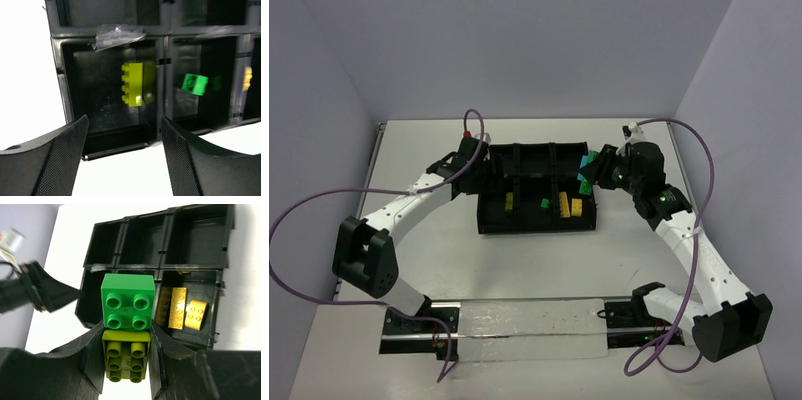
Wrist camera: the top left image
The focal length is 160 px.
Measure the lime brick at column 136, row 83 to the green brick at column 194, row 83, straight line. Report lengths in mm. 106
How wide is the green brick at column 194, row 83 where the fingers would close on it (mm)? 38
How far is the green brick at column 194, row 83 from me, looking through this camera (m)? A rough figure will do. 0.26
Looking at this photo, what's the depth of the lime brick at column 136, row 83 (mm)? 223
